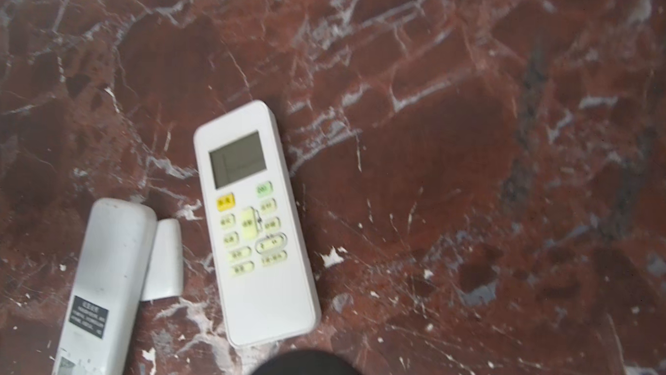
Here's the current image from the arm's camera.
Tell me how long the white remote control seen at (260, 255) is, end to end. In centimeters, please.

13.1 cm

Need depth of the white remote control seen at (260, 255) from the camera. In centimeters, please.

18.9 cm

